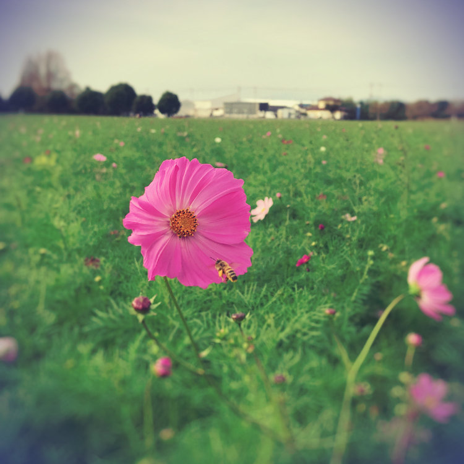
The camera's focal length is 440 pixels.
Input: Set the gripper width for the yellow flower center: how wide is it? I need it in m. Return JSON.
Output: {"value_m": 0.016}
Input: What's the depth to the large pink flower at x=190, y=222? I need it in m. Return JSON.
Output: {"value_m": 0.249}
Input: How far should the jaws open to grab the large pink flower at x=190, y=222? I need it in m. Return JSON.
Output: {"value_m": 0.076}
